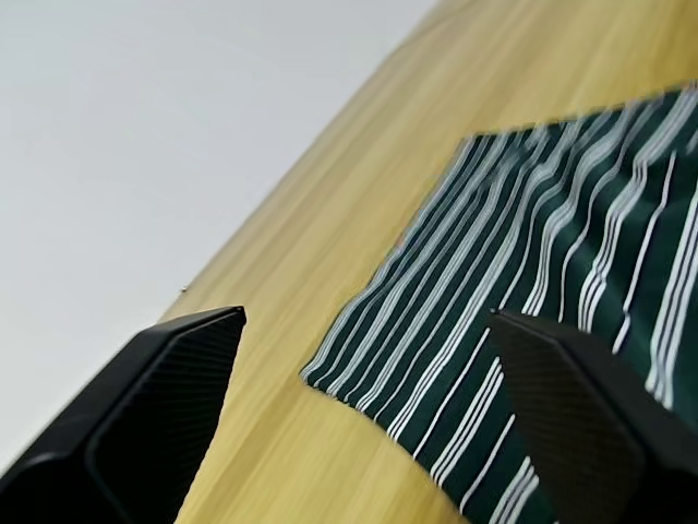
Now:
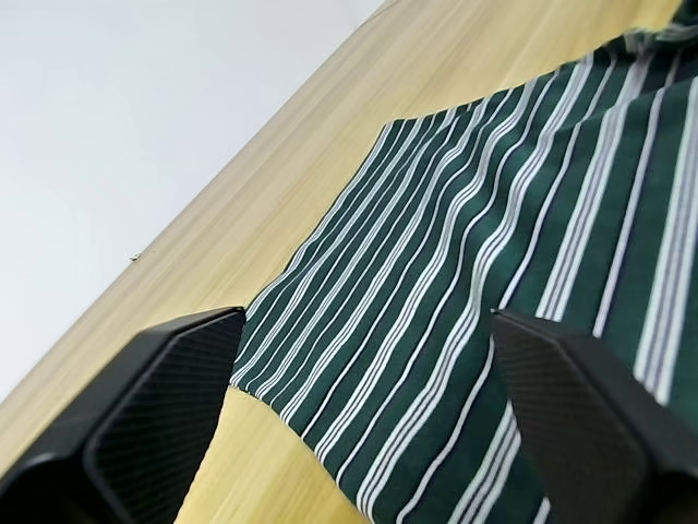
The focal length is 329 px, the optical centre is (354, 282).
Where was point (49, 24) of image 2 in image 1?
[94, 80]
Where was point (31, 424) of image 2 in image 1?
hidden
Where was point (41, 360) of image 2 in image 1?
hidden
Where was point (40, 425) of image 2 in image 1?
hidden
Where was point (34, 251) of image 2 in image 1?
[88, 294]
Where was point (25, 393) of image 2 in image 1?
hidden
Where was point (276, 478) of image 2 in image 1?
out of view
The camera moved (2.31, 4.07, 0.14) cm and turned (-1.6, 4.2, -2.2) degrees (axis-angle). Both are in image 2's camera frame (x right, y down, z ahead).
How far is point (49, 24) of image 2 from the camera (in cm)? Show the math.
Match in image 1: (94, 80)
Lens distortion: too large to triangulate
Estimated depth ≈ 53.4 cm
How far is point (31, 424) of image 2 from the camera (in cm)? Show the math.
Match in image 1: hidden, so can't triangulate
Estimated depth ≈ 42.7 cm
